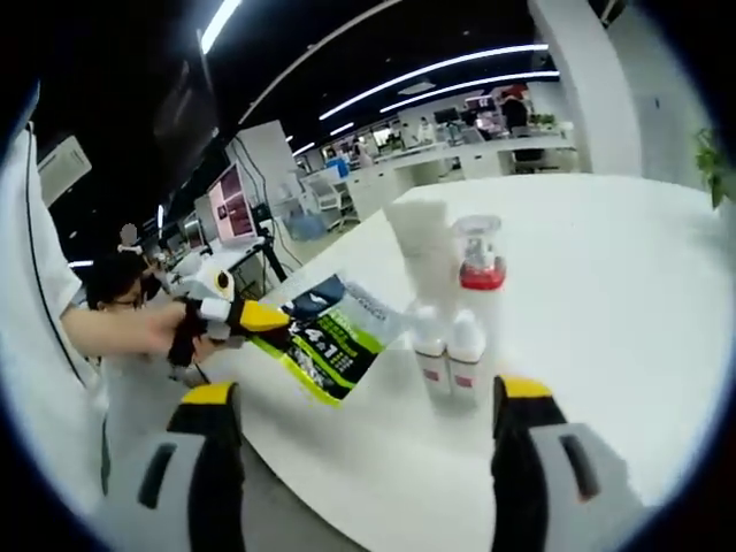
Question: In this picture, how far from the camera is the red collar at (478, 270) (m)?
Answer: 0.173 m

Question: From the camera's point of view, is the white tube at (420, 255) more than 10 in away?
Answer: No

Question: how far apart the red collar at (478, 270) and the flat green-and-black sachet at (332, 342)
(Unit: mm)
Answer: 142 mm

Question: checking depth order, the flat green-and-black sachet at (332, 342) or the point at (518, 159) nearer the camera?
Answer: The flat green-and-black sachet at (332, 342)

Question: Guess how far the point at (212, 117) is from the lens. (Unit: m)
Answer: 0.362 m

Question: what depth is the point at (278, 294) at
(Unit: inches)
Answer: 23.6 in

